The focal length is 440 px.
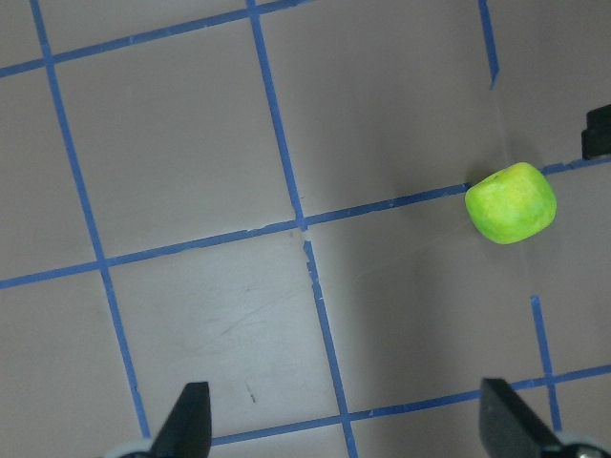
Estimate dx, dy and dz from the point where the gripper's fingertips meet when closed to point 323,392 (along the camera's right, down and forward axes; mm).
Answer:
(5, 132, 359)

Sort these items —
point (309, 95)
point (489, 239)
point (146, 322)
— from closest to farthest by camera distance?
point (489, 239) < point (309, 95) < point (146, 322)

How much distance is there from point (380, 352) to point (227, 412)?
0.195 metres

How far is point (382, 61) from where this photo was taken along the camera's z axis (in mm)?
482

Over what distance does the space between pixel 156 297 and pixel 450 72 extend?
1.367 feet

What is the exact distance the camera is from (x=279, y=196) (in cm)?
50.0

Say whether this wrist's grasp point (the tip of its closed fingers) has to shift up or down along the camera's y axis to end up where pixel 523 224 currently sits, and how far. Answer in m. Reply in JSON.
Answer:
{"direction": "up", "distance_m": 0.063}

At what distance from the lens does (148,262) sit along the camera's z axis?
1.685ft

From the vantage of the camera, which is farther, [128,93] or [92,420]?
[92,420]

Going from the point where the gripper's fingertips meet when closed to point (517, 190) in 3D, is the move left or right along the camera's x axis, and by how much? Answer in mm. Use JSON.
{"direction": "right", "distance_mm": 186}

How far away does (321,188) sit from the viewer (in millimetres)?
497

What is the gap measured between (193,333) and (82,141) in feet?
0.833

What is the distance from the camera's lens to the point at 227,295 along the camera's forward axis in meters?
0.513

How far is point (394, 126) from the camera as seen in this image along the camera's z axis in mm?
488

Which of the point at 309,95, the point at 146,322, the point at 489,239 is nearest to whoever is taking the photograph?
the point at 489,239

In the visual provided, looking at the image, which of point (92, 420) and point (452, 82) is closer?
point (452, 82)

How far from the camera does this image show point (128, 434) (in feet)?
1.752

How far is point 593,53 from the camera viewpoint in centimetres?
47.3

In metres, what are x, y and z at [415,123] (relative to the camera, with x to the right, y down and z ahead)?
(0.118, -0.118, 0.487)

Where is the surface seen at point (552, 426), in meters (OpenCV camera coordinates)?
(0.283, 0.228, 0.511)

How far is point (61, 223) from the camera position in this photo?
0.513m

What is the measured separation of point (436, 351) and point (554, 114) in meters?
0.292

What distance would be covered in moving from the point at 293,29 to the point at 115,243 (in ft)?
1.032

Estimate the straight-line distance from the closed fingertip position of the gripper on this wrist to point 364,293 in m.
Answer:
0.350

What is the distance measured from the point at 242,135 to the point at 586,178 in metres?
0.383

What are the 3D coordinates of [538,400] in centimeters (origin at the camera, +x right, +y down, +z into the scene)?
(26.6, 19.5, 50.9)

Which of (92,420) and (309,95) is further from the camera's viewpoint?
(92,420)
